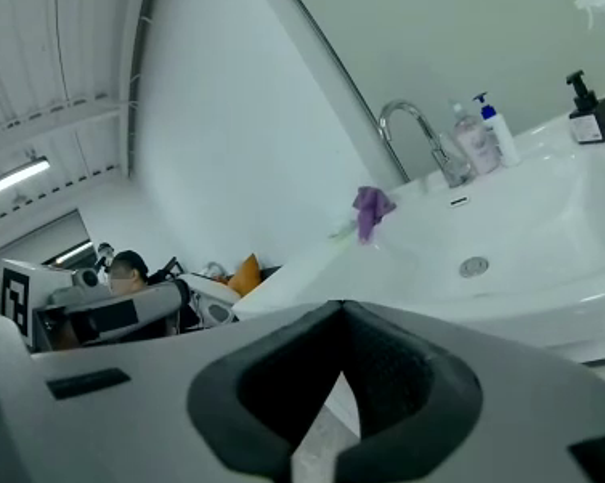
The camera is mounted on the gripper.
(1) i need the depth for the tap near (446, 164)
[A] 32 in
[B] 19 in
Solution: B
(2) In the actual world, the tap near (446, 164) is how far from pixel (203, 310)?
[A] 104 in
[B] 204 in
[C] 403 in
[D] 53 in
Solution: D
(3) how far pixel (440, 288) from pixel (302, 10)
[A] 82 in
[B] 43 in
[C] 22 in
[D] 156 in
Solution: B
